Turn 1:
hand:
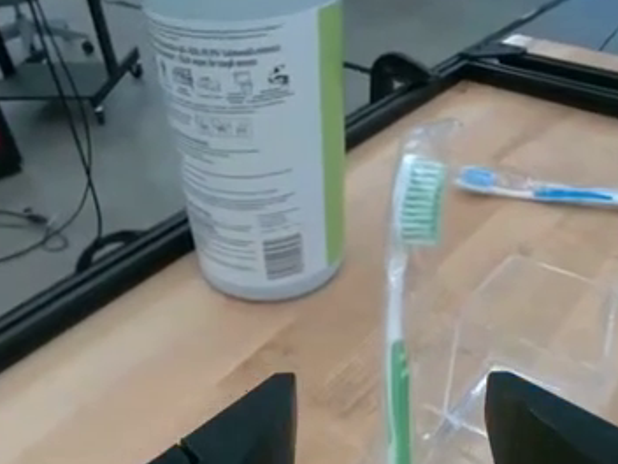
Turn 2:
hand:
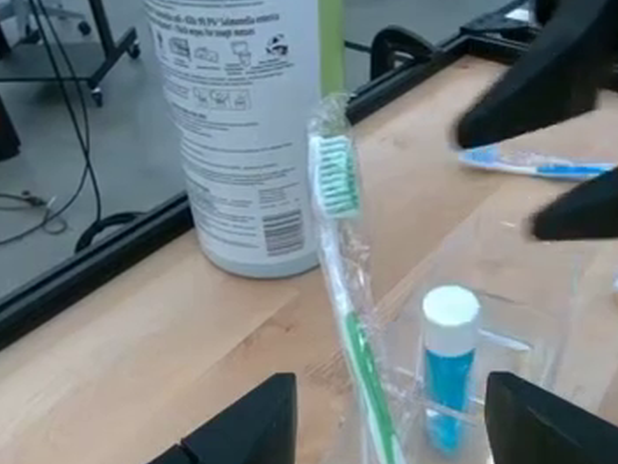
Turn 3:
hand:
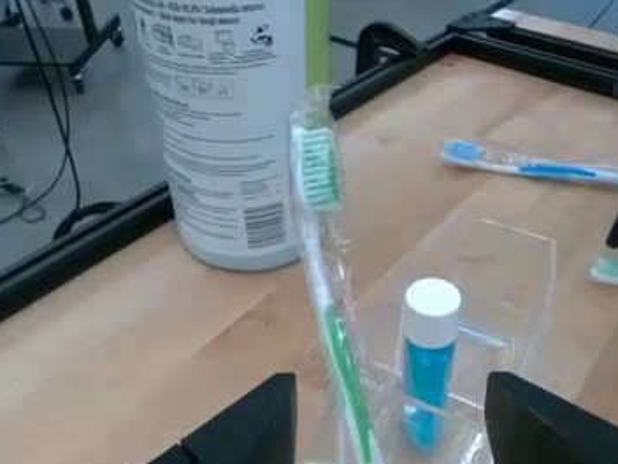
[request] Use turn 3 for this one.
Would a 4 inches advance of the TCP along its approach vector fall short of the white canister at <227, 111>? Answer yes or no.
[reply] yes
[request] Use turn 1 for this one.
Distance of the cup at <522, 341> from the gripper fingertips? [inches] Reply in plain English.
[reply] The cup at <522, 341> lies roughly 10.5 inches from the fingertips.
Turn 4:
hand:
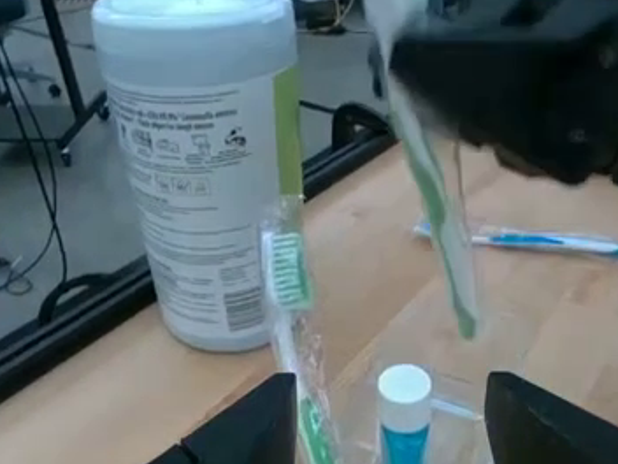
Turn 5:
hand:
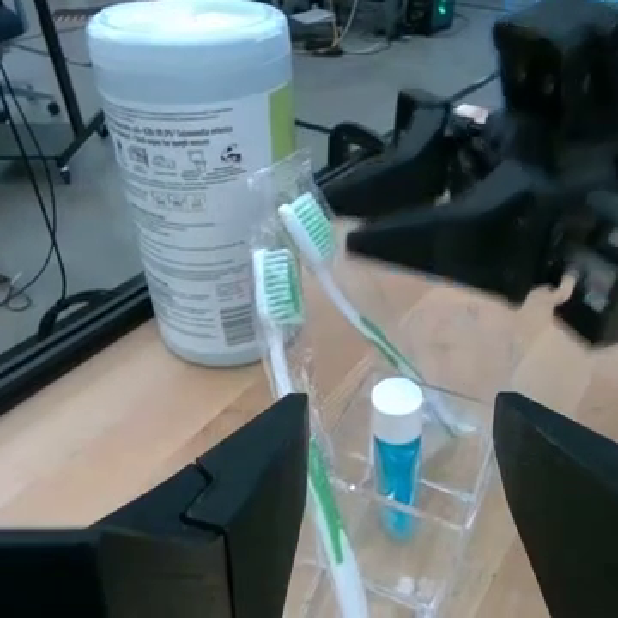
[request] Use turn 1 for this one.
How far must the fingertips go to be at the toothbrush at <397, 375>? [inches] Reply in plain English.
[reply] The gap from the gripper tips to the toothbrush at <397, 375> is around 3.9 inches.
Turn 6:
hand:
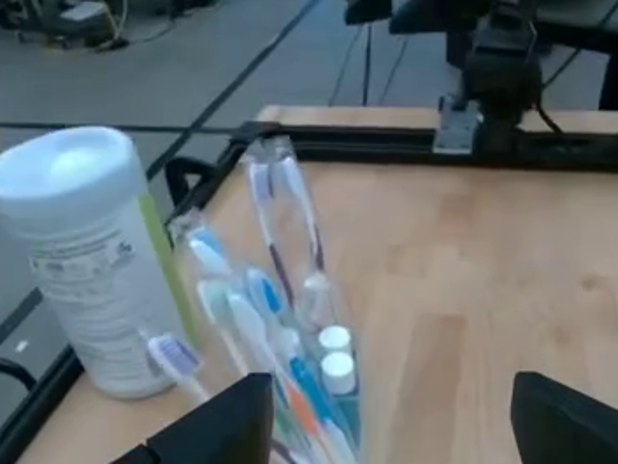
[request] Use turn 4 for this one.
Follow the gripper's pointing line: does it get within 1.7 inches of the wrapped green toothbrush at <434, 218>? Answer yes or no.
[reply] yes
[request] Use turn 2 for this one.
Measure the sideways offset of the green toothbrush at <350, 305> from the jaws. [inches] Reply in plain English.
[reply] Seen from the wrist camera, the green toothbrush at <350, 305> is offset from the fingertips by 0.2 inches to the left.
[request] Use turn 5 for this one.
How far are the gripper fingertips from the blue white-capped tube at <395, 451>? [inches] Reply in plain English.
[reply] The blue white-capped tube at <395, 451> sits 5.6 inches from the gripper's fingertips.
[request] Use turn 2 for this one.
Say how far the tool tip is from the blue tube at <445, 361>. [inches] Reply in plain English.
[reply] The gap from the gripper tips to the blue tube at <445, 361> is around 5.2 inches.
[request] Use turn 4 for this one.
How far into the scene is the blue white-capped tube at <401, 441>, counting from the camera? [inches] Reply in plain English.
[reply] The camera is separated from the blue white-capped tube at <401, 441> by 9.7 inches.
